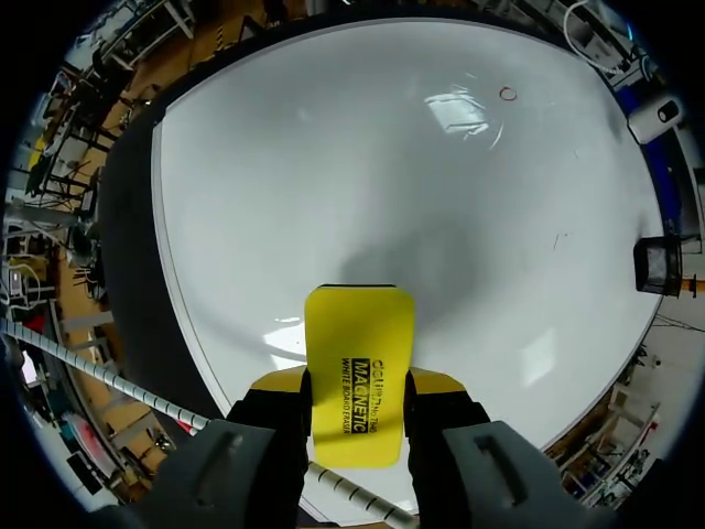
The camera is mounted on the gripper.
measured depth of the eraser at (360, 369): 9 cm
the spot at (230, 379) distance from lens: 16 cm
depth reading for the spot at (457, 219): 16 cm
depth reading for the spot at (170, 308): 16 cm
